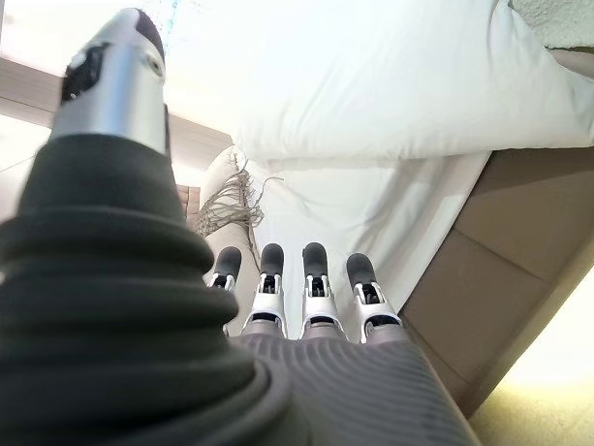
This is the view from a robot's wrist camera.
Measured from the camera, point (305, 4) is 65.4 centimeters away.
Depth-wise, of point (560, 63) and point (570, 168), the nearer is point (560, 63).
Of point (475, 264) and point (437, 96), the more remote from the camera is point (475, 264).
A string stretched from point (305, 4) to point (570, 168) would measure 59.0 centimeters.
As the crow flies, point (448, 363) to point (475, 264) is 18.9 centimeters.
